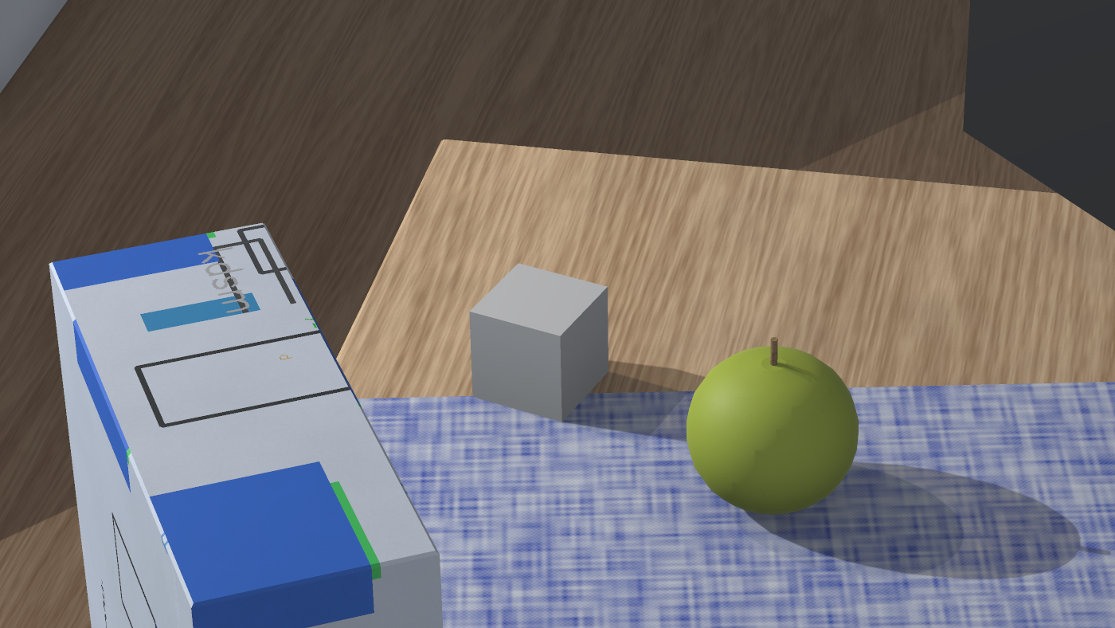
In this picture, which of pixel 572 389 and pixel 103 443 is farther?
pixel 572 389

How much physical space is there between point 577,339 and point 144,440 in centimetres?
39.4

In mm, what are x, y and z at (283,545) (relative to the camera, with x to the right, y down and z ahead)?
(-66, 56, 799)

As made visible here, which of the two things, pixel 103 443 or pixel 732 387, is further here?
pixel 732 387

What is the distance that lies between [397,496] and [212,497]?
0.05 m

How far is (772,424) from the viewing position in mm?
1136

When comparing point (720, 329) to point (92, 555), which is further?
point (720, 329)

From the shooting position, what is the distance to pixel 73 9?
9.707 ft

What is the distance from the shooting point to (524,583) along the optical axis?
113.9 cm

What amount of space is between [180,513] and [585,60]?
81.45 inches

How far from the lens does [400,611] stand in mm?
801

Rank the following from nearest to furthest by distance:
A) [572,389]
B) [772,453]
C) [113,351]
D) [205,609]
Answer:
[205,609] < [113,351] < [772,453] < [572,389]

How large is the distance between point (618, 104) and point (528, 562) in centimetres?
166.7

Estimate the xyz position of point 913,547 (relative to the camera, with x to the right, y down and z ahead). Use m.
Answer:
(0.123, 0.081, 1.152)

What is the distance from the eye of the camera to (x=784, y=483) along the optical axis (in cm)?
114.1

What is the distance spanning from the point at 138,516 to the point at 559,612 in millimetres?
310

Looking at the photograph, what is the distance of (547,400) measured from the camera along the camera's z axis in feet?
4.00

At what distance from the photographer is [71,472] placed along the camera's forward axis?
92.62 inches

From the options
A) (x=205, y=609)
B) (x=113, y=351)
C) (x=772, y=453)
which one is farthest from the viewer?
(x=772, y=453)

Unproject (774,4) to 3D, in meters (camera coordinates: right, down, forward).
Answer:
(0.192, -0.274, 2.943)

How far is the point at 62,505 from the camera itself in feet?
7.61

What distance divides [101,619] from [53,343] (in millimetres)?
1565

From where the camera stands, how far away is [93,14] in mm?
2949
